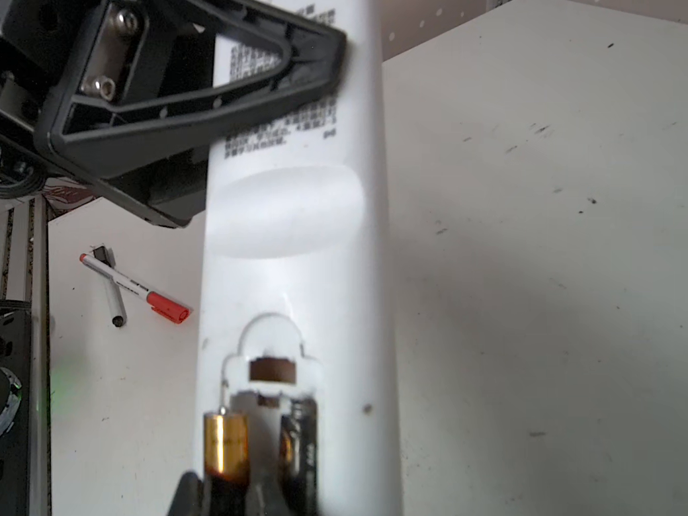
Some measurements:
Guess how far the spot at pixel (620, 26) is from the lens. Answer in millimetres. Tell me briefly.

Roughly 572 millimeters from the viewpoint.

How far is the spot at pixel (71, 466) from where the picture was taken in millimetres? Tell me briefly.

About 279 millimeters.

Which is the more faraway one, the spot at pixel (613, 401) or the dark battery located at (227, 442)? Tell me briefly.

The spot at pixel (613, 401), I'd say.

